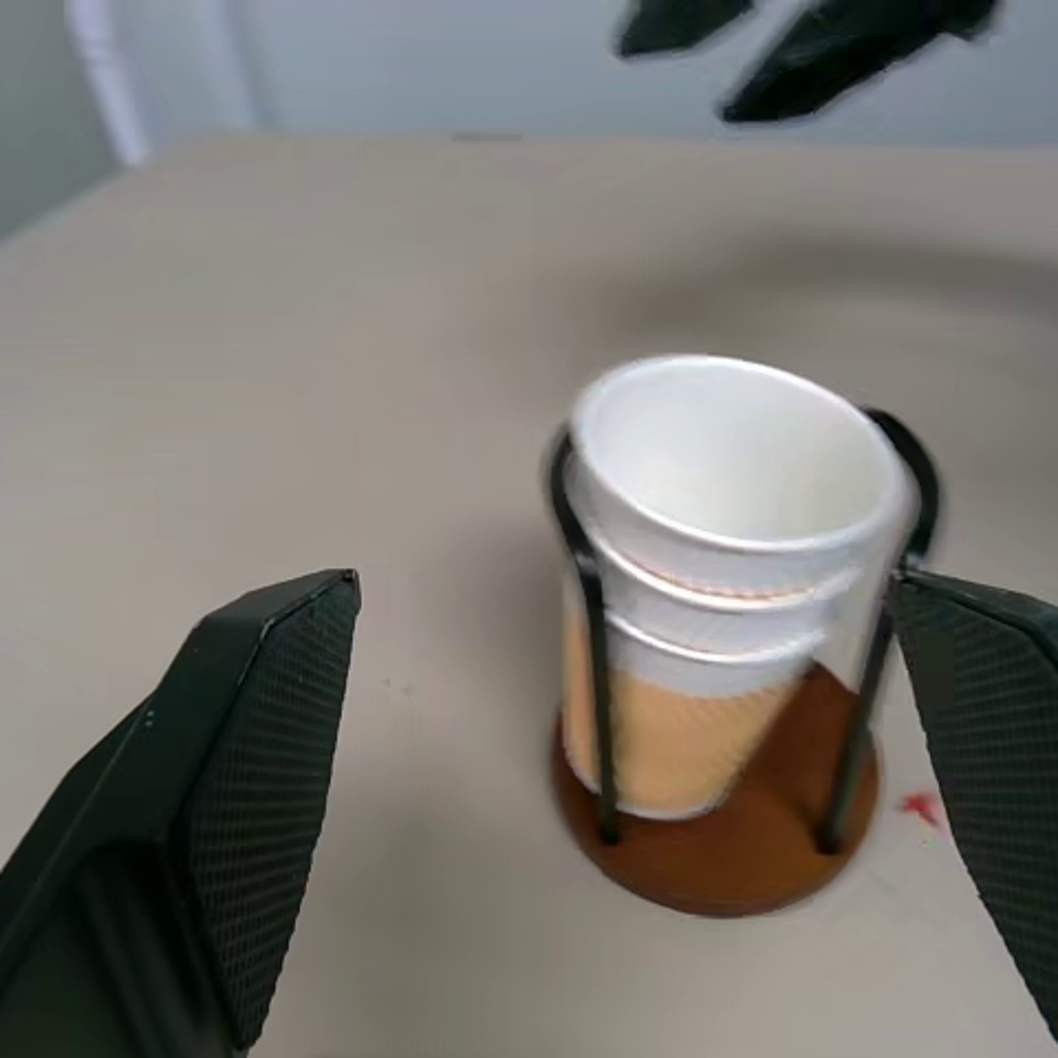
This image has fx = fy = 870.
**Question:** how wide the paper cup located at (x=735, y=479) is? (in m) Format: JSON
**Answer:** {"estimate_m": 0.069}

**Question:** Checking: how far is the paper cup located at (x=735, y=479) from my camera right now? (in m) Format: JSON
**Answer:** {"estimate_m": 0.226}

